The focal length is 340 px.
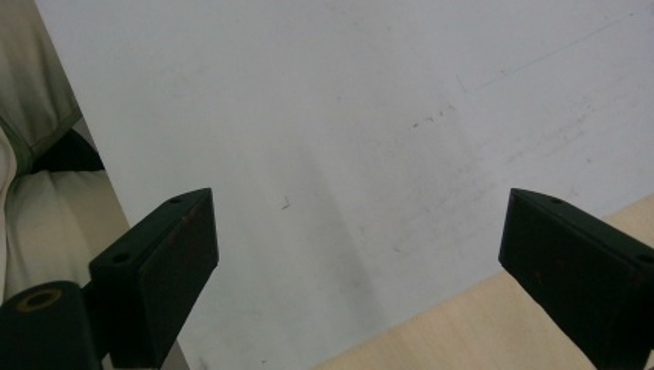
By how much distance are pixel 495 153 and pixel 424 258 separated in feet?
0.291

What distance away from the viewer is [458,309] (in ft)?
0.716

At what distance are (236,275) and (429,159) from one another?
15.0cm

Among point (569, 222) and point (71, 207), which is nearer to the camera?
point (569, 222)

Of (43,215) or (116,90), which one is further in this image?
(43,215)

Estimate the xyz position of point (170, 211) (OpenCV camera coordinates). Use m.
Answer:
(-0.038, 0.007, 0.081)

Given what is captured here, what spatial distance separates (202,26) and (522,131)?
0.783ft

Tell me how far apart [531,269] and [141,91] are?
0.813 ft

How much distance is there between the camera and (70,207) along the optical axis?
349mm

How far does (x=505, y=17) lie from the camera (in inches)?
9.68

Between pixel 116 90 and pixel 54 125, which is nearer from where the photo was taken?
pixel 116 90

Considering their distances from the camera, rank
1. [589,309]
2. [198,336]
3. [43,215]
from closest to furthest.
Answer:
[589,309]
[198,336]
[43,215]

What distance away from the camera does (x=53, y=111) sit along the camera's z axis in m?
0.387

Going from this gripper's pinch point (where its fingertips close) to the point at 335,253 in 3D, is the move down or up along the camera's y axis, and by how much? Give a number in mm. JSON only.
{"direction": "down", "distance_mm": 39}

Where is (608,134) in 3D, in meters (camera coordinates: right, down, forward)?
(0.201, -0.036, 0.237)

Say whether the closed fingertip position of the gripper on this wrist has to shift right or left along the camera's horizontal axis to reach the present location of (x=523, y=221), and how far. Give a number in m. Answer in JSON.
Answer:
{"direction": "right", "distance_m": 0.044}

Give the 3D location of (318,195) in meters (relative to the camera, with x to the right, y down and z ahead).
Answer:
(-0.005, 0.007, 0.225)

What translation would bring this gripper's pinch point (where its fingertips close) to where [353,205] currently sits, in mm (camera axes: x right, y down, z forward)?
(10, 7, 113)

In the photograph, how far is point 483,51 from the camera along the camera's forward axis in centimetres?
24.2

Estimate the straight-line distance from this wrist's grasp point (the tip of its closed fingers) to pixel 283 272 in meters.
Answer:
0.122

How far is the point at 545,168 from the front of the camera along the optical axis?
0.762ft

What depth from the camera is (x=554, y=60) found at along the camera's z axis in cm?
24.3

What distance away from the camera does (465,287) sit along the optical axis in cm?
22.0

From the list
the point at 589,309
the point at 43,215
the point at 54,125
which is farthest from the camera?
the point at 54,125

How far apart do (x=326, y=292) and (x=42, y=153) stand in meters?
0.401

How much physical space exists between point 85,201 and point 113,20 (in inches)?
8.29

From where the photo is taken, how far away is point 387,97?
0.772 ft
